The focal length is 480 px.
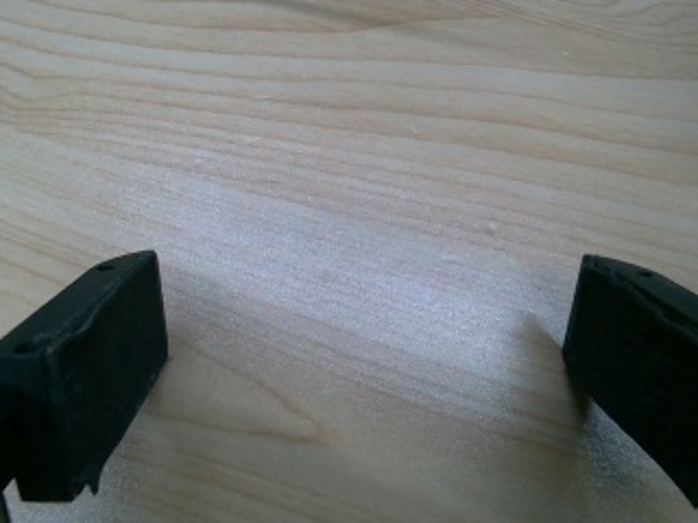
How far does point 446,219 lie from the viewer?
11.7 centimetres

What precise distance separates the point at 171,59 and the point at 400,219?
8.4 centimetres

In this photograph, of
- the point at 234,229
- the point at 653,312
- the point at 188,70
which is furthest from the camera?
the point at 188,70

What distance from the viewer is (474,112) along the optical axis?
0.434ft

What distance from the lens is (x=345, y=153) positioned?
124 mm

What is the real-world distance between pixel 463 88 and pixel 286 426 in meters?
0.103

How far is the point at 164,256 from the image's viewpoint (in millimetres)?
109

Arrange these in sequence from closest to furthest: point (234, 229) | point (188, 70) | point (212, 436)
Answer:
point (212, 436), point (234, 229), point (188, 70)

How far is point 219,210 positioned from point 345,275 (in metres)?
0.035

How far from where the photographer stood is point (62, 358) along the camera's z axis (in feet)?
0.191

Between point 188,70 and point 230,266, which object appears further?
point 188,70

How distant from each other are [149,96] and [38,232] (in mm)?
48

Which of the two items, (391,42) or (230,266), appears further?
(391,42)

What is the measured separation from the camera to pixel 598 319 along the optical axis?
0.082 meters

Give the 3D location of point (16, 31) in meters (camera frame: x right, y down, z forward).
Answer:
(-0.103, -0.071, 0.140)

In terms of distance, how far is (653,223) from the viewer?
0.390 feet

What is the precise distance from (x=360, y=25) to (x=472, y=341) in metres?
0.102

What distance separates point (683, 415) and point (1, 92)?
0.172m

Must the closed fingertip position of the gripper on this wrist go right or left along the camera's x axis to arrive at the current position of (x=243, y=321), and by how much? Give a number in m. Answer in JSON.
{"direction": "left", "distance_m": 0.026}

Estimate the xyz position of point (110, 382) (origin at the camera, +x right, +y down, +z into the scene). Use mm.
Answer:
(-36, 18, 70)

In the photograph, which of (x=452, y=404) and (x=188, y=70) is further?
(x=188, y=70)

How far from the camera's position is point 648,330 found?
7.1 centimetres

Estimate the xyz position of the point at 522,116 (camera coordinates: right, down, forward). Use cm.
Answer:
(4.7, -4.0, 13.2)

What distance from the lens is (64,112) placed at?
0.417 feet

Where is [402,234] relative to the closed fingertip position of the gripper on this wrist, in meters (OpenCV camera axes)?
(0.010, -0.013, 0.002)

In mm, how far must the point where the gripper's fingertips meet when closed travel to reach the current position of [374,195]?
24

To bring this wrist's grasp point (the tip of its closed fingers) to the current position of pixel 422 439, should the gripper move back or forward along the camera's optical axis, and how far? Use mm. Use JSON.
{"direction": "back", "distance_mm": 19}
